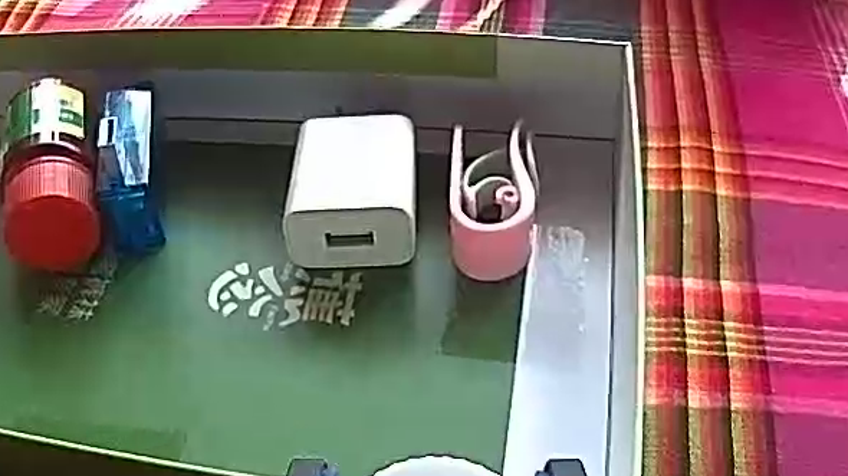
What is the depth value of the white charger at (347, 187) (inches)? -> approx. 8.7 in
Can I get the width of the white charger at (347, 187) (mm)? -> approx. 32 mm
